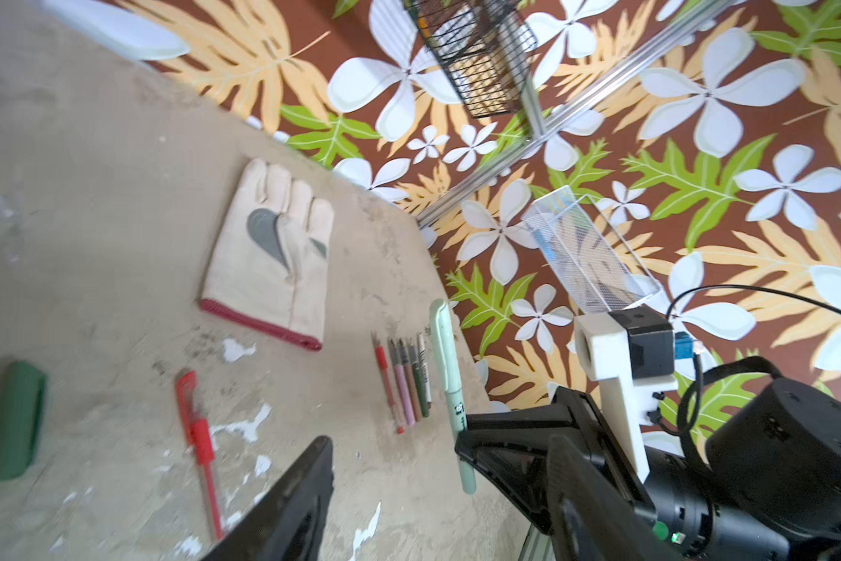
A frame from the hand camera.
The approach-axis offset between the TCP and the red pen seen at (379, 347) is 30.5 centimeters.
I need to move sideways to line up with the red pen seen at (379, 347), and the move is 8.5 centimeters to the left.
